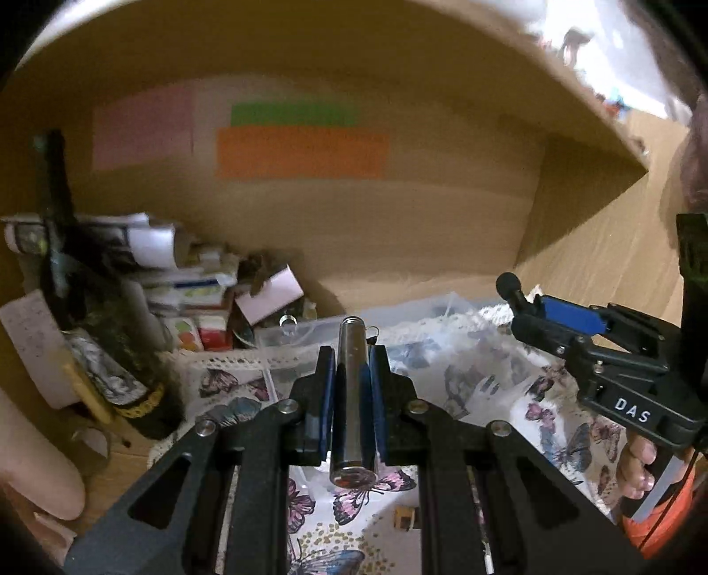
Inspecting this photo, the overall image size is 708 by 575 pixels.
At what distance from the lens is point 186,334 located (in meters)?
0.231

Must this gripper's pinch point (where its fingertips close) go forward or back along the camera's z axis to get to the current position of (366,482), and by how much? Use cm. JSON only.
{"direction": "back", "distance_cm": 6.0}

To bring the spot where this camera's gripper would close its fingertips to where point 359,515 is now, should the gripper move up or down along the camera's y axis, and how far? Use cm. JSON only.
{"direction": "down", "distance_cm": 15.6}

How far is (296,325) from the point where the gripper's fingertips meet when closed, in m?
0.146

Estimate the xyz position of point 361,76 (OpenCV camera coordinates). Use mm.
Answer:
(9, -235, 238)

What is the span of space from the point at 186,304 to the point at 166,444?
14.6 cm

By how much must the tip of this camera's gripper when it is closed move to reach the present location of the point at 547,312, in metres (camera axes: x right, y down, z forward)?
(0.137, -0.017, 0.024)

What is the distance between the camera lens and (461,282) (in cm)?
46.7

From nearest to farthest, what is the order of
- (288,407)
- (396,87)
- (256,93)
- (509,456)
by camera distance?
(509,456)
(288,407)
(256,93)
(396,87)

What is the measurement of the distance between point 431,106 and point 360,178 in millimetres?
139

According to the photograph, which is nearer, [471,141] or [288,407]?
[288,407]

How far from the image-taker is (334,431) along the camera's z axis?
0.272ft

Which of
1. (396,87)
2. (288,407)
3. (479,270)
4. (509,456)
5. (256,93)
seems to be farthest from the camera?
(479,270)

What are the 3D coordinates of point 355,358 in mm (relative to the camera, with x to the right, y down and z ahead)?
(1, 32, 117)

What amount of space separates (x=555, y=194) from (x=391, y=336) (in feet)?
1.243

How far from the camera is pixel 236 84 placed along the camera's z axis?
8.38 inches

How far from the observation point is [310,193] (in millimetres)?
311

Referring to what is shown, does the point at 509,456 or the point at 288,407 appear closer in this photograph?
the point at 509,456

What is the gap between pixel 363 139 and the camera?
292mm

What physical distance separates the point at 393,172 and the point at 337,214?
0.298ft

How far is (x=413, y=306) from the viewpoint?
325mm

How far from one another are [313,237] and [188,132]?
206 millimetres

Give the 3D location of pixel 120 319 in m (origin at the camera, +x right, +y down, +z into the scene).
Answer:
(-0.175, 0.025, 0.147)

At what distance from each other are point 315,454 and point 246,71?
0.327 m

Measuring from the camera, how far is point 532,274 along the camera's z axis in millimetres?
438

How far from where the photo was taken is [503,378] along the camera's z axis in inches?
10.32

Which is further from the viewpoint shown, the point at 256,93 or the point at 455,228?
the point at 455,228
